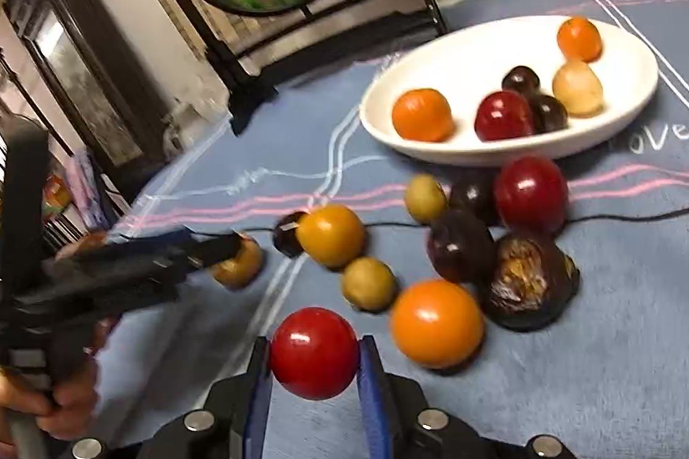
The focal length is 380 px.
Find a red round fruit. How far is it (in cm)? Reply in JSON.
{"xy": [314, 353], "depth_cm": 11.0}
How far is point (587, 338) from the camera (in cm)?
12.4
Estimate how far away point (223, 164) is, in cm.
48.2
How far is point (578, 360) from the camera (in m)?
0.121
